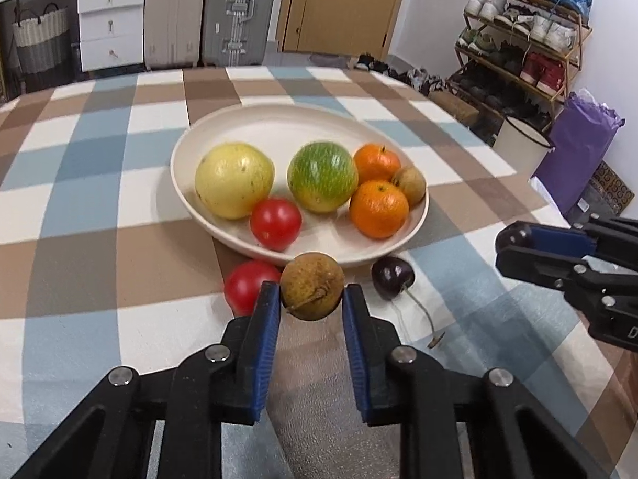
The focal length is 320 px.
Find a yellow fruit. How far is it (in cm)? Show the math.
Pixel: (408, 179)
Edges: (400, 170), (422, 199)
Size in the image = sqrt((422 - 400)^2 + (199 - 170)^2) = 36 px
Real size ≈ 3.2 cm
Distance = focal length * real size / size in the image = 320 * 3.2 / 36 = 28.4 cm
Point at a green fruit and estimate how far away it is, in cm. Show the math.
Pixel: (321, 172)
Edges: (298, 152), (346, 201)
Size in the image = sqrt((346 - 298)^2 + (201 - 152)^2) = 69 px
Real size ≈ 5.4 cm
Distance = focal length * real size / size in the image = 320 * 5.4 / 69 = 25.0 cm
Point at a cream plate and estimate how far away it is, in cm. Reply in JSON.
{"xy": [277, 129], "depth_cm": 36.1}
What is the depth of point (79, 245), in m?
0.20
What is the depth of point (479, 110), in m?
1.70
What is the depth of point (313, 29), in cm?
229.5
